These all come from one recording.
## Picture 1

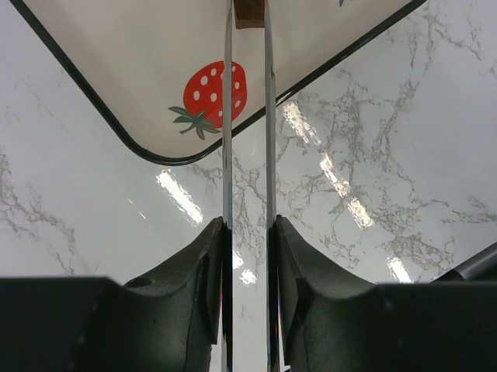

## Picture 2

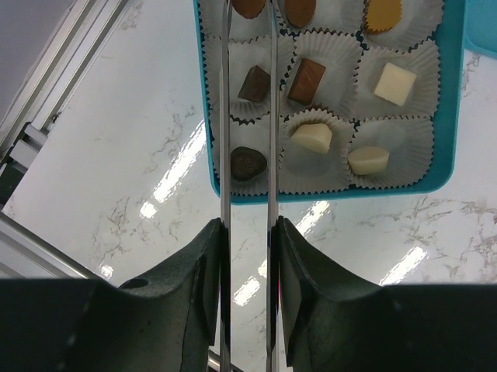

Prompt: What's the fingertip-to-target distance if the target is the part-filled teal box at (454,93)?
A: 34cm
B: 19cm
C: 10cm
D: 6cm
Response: B: 19cm

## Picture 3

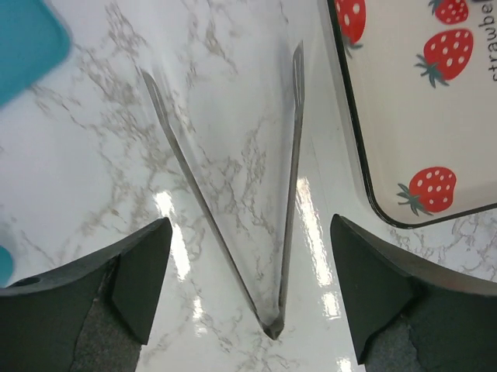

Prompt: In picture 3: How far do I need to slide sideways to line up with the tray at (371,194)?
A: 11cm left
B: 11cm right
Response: B: 11cm right

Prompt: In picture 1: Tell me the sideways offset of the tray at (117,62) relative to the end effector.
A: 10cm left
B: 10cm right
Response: A: 10cm left

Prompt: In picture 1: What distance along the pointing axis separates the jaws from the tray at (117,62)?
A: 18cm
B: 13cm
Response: B: 13cm

